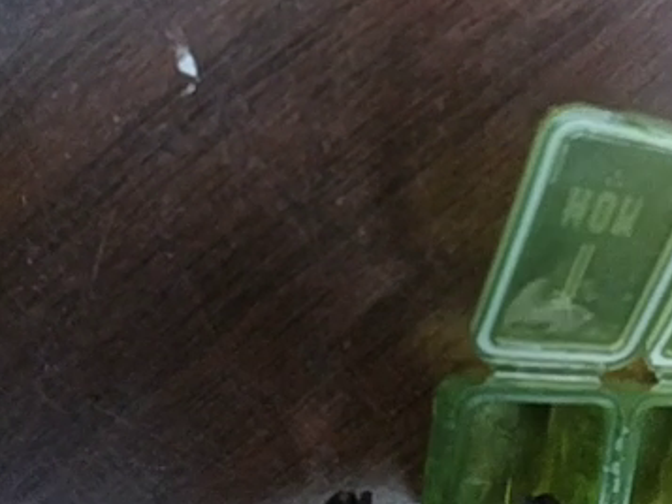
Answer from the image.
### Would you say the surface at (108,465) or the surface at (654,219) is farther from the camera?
the surface at (108,465)

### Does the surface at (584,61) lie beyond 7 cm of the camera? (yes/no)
yes

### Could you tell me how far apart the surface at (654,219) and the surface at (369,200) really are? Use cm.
about 4.7 cm

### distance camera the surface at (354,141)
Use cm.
about 10.6 cm

